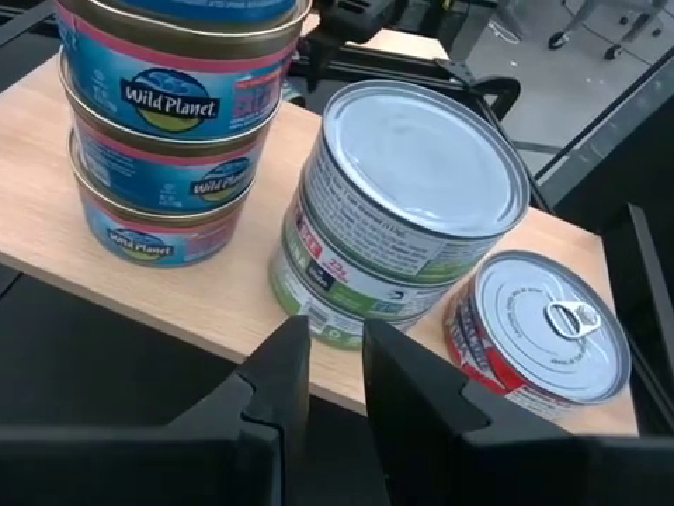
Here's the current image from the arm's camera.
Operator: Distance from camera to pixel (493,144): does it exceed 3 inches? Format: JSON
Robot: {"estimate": true}
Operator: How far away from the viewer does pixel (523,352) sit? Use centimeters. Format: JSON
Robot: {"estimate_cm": 22.1}
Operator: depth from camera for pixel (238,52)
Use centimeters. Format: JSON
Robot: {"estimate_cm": 13.3}
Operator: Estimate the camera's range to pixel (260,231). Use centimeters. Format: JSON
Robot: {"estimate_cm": 24.9}
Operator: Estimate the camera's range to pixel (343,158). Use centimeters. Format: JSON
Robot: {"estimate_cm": 15.9}
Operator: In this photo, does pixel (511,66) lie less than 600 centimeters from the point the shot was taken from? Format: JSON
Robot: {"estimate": true}
